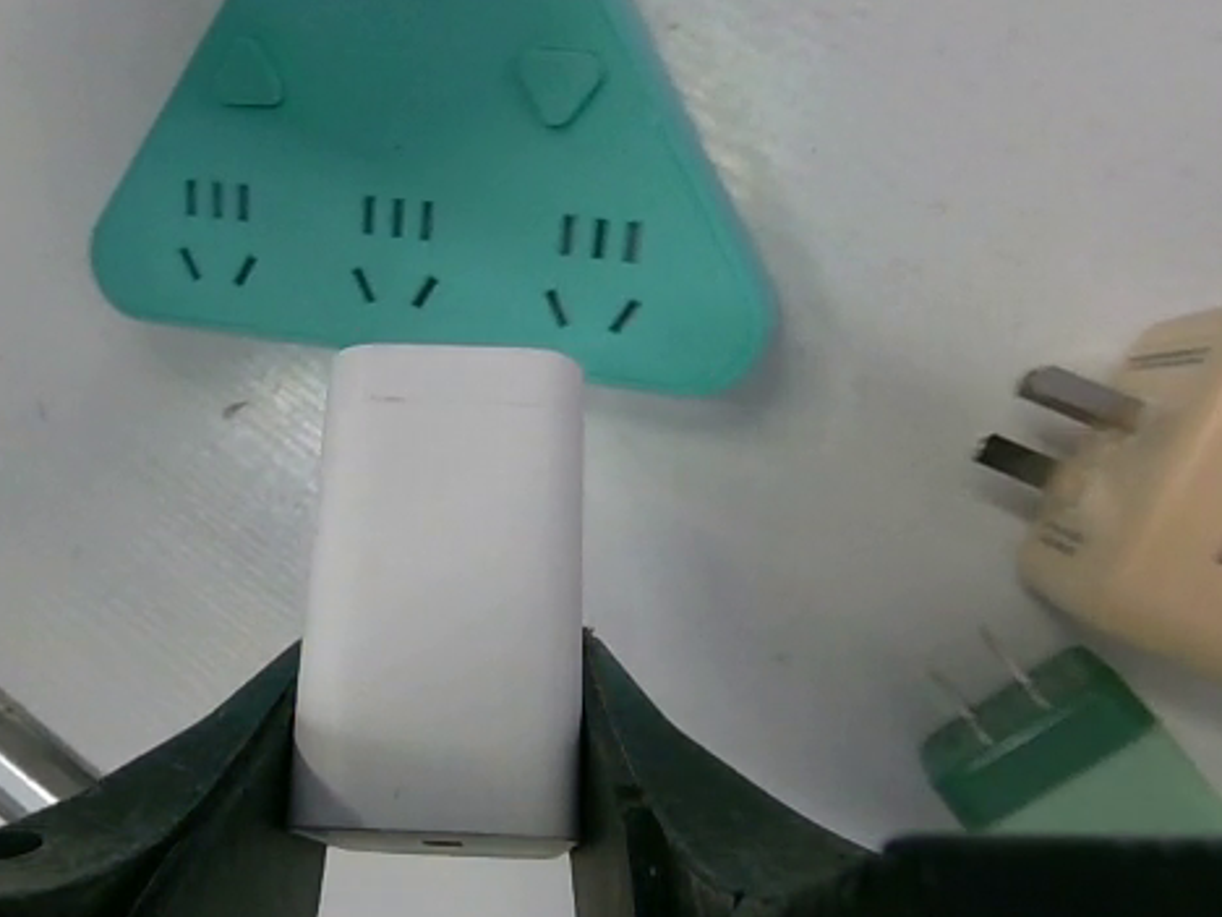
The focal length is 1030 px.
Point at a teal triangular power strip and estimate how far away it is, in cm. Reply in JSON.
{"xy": [421, 137], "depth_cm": 20.2}
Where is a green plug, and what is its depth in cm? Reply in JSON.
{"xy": [1058, 756], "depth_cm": 19.2}
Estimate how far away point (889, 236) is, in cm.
21.4
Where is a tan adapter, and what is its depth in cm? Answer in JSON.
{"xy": [1163, 542], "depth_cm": 15.6}
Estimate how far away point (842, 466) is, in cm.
22.2
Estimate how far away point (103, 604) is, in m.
0.279
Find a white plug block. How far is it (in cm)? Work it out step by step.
Position in the image: (439, 698)
Edges: (434, 852), (445, 348)
Size in pixels = √((445 - 434)² + (852 - 348)²) = 504 px
True size ≈ 5.6 cm
Distance = focal length · true size / size in pixels = 1030 · 5.6 / 504 = 11.4 cm
